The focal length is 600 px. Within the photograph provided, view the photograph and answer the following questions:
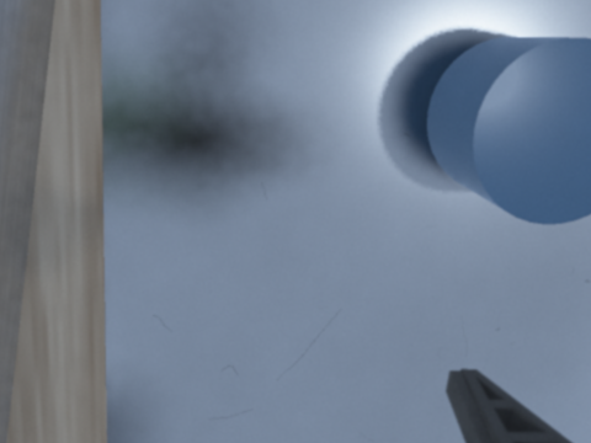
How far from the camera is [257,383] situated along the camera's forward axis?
0.256 meters

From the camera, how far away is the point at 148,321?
0.241 m

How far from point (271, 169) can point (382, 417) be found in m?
0.123

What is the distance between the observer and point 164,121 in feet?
0.718

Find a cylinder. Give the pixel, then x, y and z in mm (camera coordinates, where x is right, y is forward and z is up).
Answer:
[542,124], at (78, 192, 31)

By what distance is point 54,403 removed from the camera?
245 millimetres

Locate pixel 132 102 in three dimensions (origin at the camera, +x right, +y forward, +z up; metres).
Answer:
(-0.059, 0.215, 0.043)

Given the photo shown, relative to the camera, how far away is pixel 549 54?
0.610 feet

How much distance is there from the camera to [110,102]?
8.44 inches

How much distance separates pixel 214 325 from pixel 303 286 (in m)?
0.040

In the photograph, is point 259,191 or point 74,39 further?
point 259,191

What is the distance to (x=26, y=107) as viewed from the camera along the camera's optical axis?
0.623ft

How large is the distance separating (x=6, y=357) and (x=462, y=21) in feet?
0.687

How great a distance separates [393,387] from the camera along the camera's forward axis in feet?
0.870

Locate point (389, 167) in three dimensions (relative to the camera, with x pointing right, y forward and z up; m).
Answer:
(0.037, 0.235, 0.021)

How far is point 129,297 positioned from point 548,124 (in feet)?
0.537
